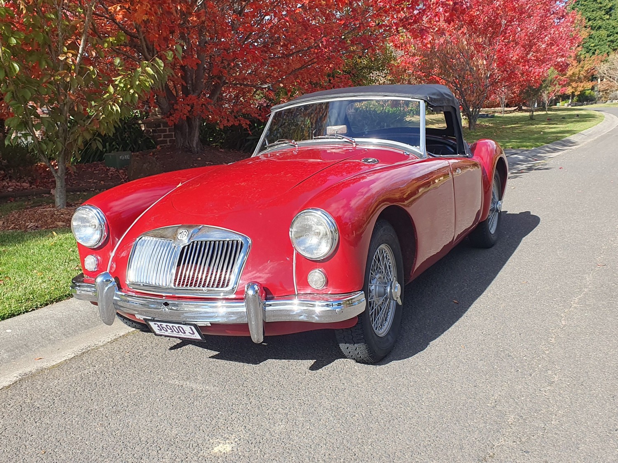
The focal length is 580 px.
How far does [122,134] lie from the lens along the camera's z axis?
12.2 meters

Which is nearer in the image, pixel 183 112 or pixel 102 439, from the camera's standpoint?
pixel 102 439

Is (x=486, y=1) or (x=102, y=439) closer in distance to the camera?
(x=102, y=439)

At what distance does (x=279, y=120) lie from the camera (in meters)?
5.02

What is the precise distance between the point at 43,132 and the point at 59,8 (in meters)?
1.65

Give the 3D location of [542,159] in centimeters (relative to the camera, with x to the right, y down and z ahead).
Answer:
(535, -166, 1318)

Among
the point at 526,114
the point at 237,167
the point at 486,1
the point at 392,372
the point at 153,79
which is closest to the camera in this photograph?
the point at 392,372

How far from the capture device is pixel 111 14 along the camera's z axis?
26.1ft

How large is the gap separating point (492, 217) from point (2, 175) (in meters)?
8.22

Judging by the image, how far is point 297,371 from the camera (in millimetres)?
3334

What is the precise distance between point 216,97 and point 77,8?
3.33 metres

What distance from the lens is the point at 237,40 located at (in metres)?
8.89

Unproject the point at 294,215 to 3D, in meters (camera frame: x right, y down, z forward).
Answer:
(-0.08, -0.09, 3.17)

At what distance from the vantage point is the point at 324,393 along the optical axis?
3.07 metres

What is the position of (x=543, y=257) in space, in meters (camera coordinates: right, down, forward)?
(2.15, 0.23, 5.29)

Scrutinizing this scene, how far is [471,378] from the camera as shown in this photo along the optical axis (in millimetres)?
3133

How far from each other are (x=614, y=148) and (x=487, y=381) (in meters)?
13.5

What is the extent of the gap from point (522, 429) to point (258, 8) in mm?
7335

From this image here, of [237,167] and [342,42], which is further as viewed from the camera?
[342,42]

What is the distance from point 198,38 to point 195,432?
7.57 meters

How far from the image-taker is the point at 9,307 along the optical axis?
13.8ft

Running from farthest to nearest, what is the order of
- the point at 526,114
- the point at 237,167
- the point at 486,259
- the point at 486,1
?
1. the point at 526,114
2. the point at 486,1
3. the point at 486,259
4. the point at 237,167

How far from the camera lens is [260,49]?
29.5ft
